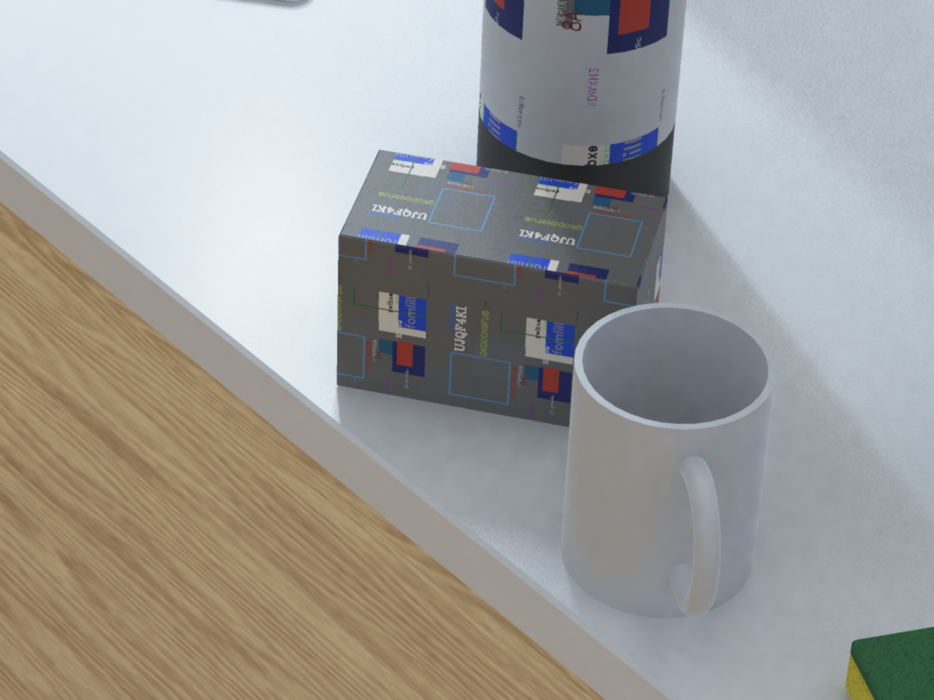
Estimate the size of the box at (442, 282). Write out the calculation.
Physical size ≈ 11.4 cm
Edges: (337, 265), (614, 311)
Size in pixels = √((614 - 337)² + (311 - 265)²) = 281 px
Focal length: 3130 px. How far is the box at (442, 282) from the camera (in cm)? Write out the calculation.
Depth = focal length × physical size / size in pixels = 3130 × 11.4 / 281 = 127.0 cm
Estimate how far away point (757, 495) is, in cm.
118.9
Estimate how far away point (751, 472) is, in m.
1.17
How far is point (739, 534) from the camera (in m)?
1.19
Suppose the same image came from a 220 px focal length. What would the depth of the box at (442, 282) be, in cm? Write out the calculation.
Depth = focal length × physical size / size in pixels = 220 × 11.4 / 281 = 8.9 cm
